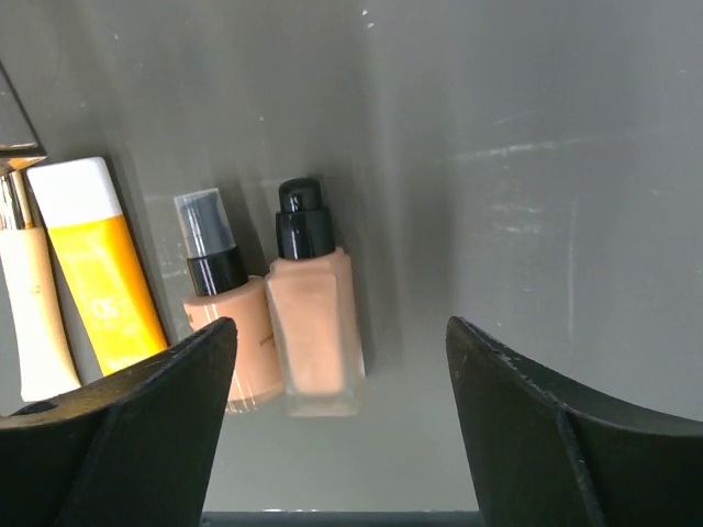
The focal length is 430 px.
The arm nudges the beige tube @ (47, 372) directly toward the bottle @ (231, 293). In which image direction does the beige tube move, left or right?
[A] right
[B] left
[A] right
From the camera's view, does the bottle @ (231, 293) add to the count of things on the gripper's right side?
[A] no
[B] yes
[A] no
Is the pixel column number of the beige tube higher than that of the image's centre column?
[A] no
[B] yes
[A] no
